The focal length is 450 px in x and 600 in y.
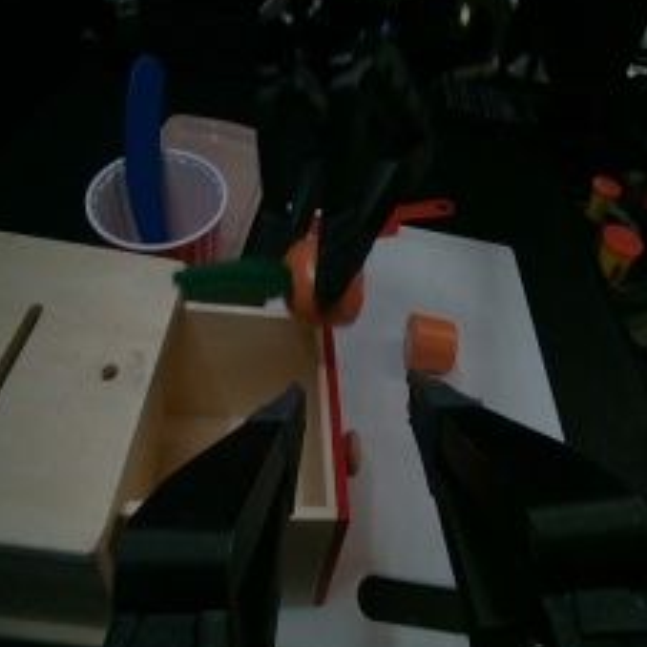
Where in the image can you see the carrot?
(304, 281)

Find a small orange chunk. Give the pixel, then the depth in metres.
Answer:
(433, 339), 0.329 metres

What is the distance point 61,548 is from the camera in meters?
0.17

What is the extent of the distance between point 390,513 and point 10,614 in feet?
0.68

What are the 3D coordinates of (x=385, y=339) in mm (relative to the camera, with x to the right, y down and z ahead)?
(50, 10, 364)

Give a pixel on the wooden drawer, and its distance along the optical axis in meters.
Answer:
[67,359], 0.217 meters

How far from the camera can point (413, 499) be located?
290 millimetres

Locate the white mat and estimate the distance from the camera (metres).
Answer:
(496, 387), 0.349 metres

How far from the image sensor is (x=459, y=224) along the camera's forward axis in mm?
461

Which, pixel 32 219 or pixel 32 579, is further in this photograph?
pixel 32 219

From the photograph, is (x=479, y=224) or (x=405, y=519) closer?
(x=405, y=519)

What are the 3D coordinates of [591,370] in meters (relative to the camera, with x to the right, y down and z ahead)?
(0.224, 0.030, 0.369)

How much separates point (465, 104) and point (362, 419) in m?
0.42

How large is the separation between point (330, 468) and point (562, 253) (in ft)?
1.17

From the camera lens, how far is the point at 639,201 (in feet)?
2.47

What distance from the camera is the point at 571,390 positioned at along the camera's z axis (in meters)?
0.35

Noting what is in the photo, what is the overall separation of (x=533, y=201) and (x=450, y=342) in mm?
249

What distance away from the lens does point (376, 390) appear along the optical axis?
33.5cm

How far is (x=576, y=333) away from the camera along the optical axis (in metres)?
0.39

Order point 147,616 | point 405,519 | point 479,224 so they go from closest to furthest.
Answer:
point 147,616, point 405,519, point 479,224

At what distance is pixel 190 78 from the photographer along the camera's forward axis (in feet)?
1.86
